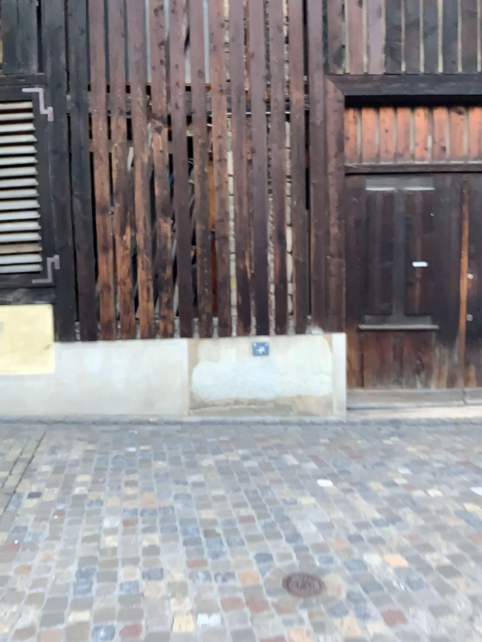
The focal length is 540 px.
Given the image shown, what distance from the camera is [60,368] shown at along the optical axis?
15.5 ft

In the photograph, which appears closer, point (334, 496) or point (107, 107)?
point (334, 496)

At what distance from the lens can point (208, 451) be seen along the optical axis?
4027mm

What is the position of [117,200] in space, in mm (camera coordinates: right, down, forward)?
(-1059, -985, 4695)

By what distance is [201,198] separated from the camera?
4.77 metres

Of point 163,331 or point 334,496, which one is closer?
point 334,496

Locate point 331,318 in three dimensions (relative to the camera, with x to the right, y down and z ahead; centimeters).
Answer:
(83, 4, 490)

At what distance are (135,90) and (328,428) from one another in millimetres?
3358

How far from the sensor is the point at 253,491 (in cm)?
331

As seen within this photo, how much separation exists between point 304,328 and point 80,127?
8.58ft

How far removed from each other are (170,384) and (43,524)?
2085mm

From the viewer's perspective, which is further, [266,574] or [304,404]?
[304,404]

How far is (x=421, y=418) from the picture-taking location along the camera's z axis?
4.92 metres

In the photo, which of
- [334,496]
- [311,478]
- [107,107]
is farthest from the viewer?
[107,107]

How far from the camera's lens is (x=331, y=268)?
4875mm

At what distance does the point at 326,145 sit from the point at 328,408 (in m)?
2.38

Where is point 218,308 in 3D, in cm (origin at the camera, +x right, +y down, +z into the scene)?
(-19, -5, 484)

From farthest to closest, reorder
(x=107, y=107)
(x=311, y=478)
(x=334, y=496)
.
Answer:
(x=107, y=107) → (x=311, y=478) → (x=334, y=496)

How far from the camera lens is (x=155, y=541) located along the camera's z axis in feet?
8.84

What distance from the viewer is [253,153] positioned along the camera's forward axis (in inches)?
189

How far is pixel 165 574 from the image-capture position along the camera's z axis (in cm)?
242

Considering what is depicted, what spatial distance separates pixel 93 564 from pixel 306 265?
3154 mm

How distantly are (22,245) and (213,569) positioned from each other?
3.31 metres
